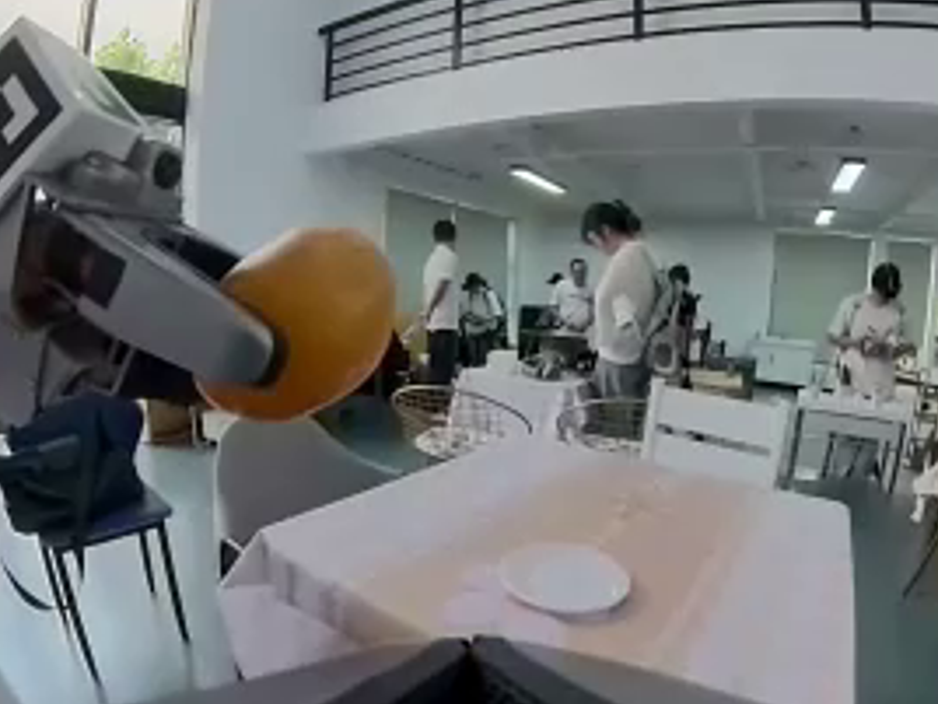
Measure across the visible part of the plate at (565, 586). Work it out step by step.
True span ≈ 15.7 cm
Edge pixels: (498, 583), (631, 583)
Span in the image = 631 - 498 = 133 px
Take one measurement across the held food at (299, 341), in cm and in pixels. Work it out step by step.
True span ≈ 7.3 cm
Edge pixels: (299, 229), (299, 415)
Span in the image = 415 - 229 = 186 px
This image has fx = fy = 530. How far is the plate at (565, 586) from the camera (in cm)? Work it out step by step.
Depth = focal length × true span / span in the image = 530 × 15.7 / 133 = 62.6 cm
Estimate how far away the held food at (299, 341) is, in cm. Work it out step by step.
Depth = focal length × true span / span in the image = 530 × 7.3 / 186 = 20.8 cm
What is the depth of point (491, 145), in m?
5.13
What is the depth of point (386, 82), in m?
4.52
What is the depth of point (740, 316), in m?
6.07
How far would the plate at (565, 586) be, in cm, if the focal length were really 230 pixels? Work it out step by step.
Depth = focal length × true span / span in the image = 230 × 15.7 / 133 = 27.2 cm
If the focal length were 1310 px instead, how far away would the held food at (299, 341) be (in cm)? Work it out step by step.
Depth = focal length × true span / span in the image = 1310 × 7.3 / 186 = 51.4 cm
